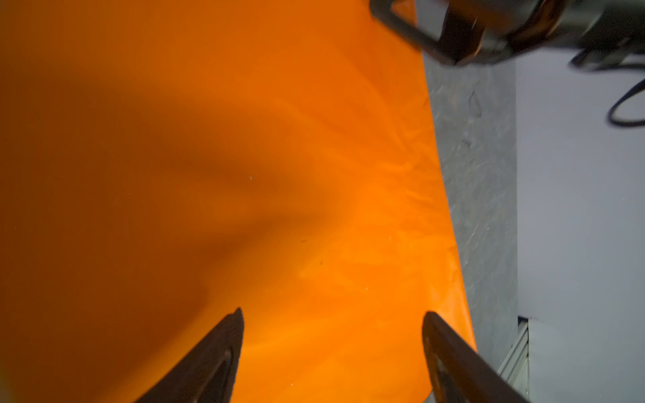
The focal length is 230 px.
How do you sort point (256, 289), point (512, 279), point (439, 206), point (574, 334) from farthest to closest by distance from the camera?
point (574, 334) > point (512, 279) > point (439, 206) > point (256, 289)

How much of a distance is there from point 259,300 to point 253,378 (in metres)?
0.04

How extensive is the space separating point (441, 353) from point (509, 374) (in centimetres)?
54.3

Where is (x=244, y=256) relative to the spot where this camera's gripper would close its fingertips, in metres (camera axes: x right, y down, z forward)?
(-0.040, -0.024, 0.020)

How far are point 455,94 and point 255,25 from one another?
0.26 meters

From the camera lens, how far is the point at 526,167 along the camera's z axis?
515mm

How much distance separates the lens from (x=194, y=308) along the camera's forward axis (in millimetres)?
102

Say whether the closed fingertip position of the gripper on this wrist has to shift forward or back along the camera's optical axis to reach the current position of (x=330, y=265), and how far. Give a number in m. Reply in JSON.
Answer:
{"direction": "forward", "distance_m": 0.050}

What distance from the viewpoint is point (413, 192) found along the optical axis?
0.664 feet

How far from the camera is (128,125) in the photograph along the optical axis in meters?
0.09

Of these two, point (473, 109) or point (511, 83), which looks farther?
point (511, 83)

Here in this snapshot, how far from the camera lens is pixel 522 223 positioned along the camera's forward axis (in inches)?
20.90

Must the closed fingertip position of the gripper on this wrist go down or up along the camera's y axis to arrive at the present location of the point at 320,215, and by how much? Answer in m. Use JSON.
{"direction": "up", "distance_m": 0.041}

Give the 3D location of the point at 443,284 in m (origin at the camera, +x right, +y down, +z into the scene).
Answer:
(0.122, 0.083, 0.235)

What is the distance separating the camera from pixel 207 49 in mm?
104

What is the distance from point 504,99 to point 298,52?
1.490 ft

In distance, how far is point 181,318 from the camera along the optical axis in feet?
0.32

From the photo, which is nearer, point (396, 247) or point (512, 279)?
point (396, 247)

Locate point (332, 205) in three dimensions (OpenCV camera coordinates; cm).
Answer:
(0.4, 0.4, 14.6)

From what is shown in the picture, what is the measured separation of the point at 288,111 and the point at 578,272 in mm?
676

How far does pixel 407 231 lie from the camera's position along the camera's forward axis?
19.6 cm

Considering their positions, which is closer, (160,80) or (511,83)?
(160,80)

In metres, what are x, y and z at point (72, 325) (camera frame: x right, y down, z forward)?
(-0.089, 0.042, 0.080)

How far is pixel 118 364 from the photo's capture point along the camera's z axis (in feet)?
0.28

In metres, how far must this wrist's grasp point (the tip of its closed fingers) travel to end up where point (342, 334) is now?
0.07

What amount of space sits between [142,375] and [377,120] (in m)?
0.19

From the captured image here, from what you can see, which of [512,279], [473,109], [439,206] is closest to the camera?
[439,206]
